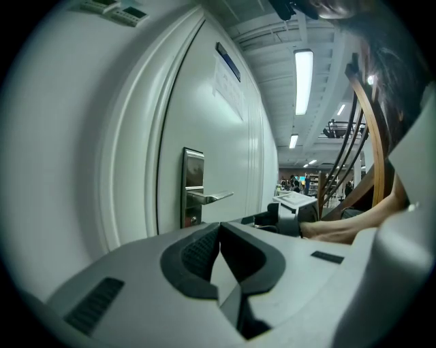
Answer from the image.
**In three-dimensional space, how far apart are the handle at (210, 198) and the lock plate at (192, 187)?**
approx. 5.6 centimetres

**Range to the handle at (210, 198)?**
approx. 24.7 centimetres

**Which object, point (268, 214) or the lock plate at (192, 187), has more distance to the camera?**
the lock plate at (192, 187)

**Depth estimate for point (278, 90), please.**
approx. 132.6 centimetres

